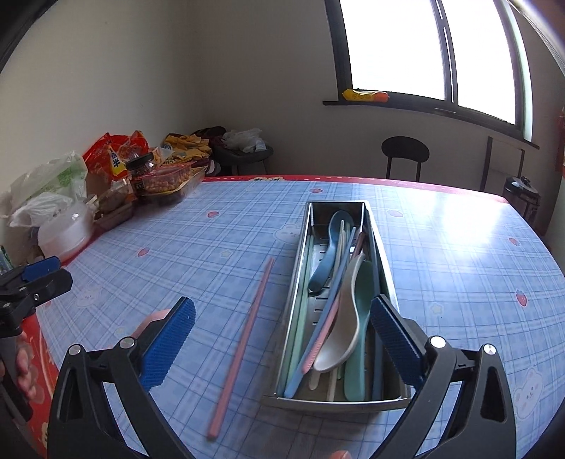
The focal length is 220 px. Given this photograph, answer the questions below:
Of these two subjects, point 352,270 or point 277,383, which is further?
point 352,270

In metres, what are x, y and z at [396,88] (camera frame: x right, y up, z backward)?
(0.675, 0.856, -0.924)

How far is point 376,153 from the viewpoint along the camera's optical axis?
1.067m

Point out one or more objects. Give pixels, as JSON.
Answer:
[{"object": "window", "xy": [424, 46]}]

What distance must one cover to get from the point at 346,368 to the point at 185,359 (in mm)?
150

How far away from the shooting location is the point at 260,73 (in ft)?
3.299

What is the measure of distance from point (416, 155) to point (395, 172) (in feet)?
0.738

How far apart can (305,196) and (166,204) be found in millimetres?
355

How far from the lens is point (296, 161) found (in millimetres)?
1237

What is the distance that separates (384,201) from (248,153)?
32.50 inches

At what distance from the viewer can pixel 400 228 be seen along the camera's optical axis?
0.312 m

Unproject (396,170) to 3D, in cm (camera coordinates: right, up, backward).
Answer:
(63.7, 35.6, -104.4)

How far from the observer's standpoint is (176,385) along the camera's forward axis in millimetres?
148

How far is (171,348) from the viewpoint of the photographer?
0.252 ft

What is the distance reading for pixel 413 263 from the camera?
0.803ft

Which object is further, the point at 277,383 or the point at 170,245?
the point at 170,245

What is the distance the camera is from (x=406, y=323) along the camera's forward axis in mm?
76

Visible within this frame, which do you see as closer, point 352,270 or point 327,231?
point 352,270
